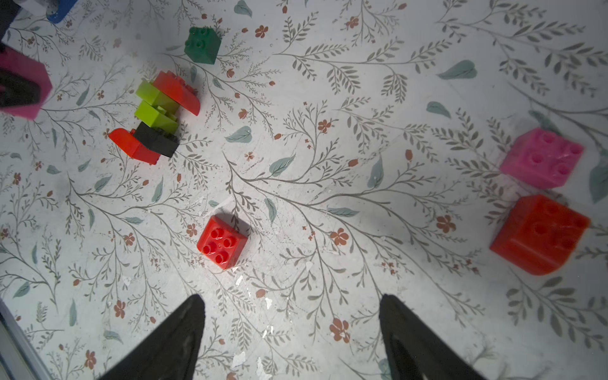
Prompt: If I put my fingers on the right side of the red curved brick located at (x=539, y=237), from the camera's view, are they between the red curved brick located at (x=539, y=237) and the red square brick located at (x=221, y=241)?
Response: No

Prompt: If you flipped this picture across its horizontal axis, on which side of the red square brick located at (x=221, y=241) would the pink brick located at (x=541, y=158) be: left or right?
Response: Right

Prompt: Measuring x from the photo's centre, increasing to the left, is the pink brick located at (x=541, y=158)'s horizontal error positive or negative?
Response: Negative

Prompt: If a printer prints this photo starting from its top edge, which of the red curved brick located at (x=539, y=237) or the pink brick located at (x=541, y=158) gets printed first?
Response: The pink brick

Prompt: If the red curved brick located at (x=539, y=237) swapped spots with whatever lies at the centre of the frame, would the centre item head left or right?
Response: Right

